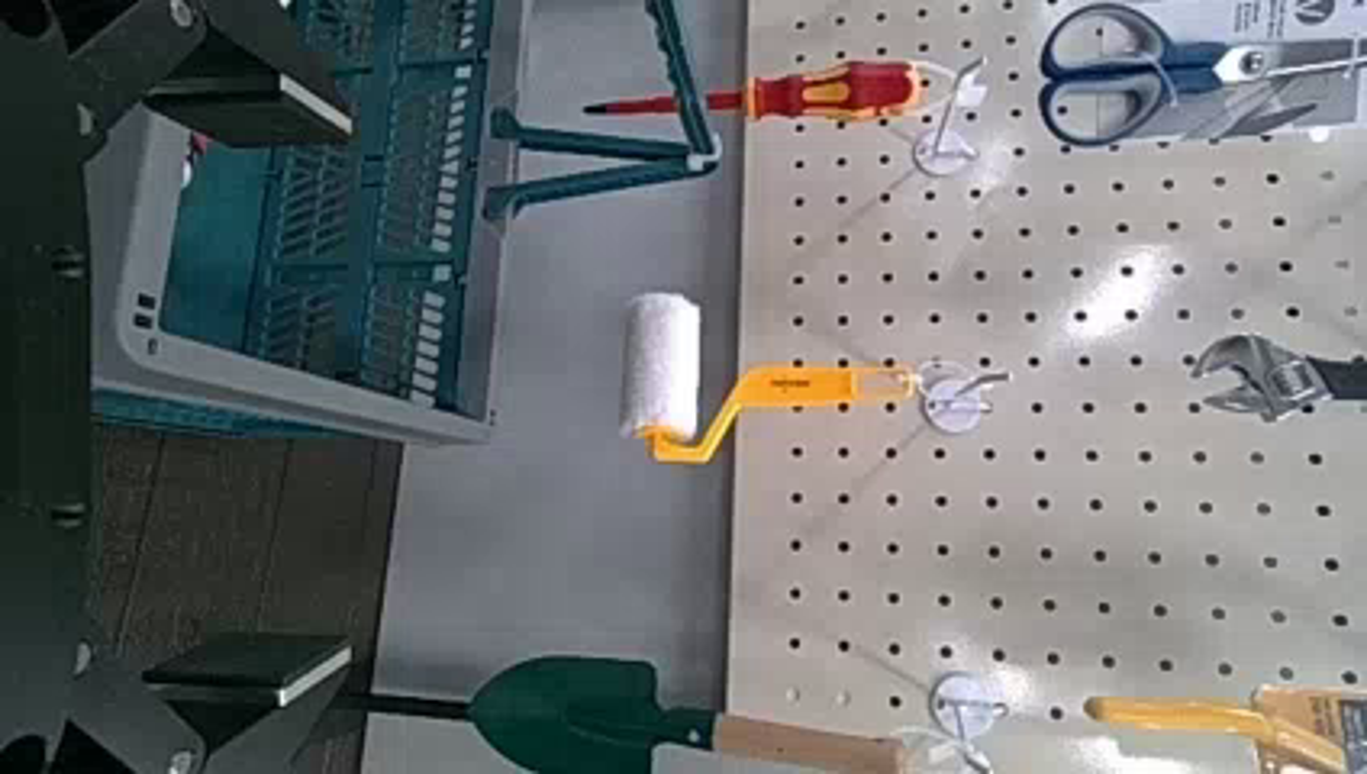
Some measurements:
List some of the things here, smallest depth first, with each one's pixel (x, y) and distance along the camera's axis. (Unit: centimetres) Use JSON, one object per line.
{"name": "yellow handled tool", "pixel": [1146, 714], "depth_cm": 29.0}
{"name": "blue handled scissors", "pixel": [1159, 69], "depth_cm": 36.4}
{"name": "teal plastic basket", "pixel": [349, 262], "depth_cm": 37.6}
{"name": "yellow paint roller", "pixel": [662, 340], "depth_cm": 37.8}
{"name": "red yellow screwdriver", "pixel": [852, 91], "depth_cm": 39.4}

